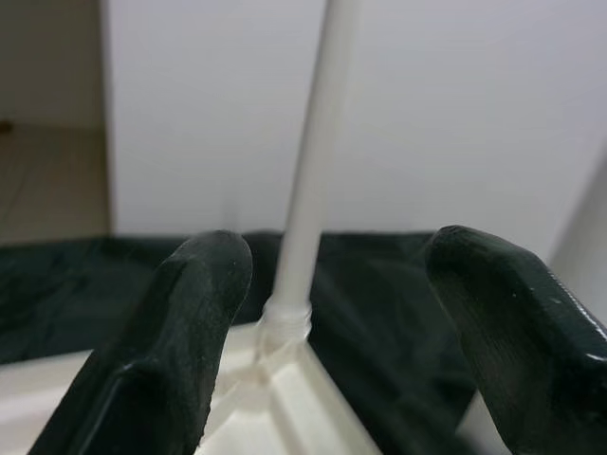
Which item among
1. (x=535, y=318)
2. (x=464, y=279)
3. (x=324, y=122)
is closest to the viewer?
(x=535, y=318)

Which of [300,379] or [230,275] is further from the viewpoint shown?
[300,379]

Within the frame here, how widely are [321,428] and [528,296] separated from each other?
1.080ft

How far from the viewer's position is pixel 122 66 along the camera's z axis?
0.49 meters

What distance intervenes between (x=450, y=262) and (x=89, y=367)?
0.07 metres

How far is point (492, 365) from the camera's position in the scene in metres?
0.07

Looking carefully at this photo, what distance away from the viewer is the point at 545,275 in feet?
0.22

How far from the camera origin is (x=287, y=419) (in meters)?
0.35

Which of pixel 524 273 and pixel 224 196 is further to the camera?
pixel 224 196

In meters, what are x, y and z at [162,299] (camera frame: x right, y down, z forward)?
(-0.024, 0.012, 0.064)

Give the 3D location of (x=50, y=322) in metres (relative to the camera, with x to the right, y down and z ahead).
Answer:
(-0.291, 0.110, 0.431)

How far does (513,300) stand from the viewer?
0.218 feet

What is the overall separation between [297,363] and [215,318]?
340 mm

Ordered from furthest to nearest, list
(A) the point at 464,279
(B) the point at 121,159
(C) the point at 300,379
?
(B) the point at 121,159, (C) the point at 300,379, (A) the point at 464,279

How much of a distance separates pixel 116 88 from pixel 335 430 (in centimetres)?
47.6

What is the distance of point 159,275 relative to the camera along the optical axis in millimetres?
70

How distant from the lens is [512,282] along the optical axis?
0.07 metres

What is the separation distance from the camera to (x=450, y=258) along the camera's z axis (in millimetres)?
89

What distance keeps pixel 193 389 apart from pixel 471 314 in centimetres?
5.6

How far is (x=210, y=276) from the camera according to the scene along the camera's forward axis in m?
0.07

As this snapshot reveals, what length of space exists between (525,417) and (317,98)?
0.24 metres

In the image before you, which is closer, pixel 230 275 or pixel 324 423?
pixel 230 275

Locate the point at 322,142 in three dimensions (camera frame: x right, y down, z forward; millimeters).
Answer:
(10, -59, 274)
